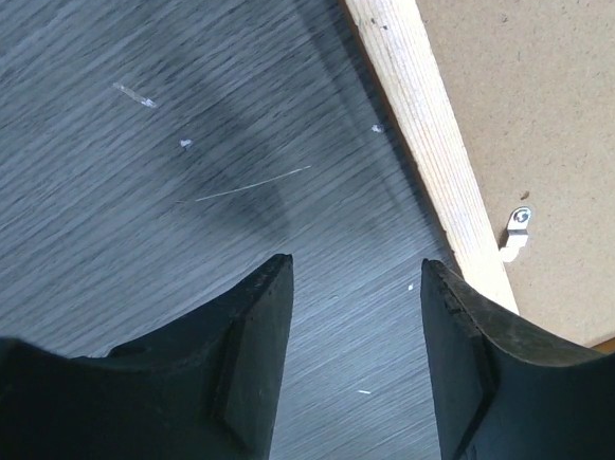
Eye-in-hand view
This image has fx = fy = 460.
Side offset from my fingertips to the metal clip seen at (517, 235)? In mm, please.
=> About 58 mm to the right, I think.
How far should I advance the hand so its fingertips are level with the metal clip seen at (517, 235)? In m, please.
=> 0.016 m or so.
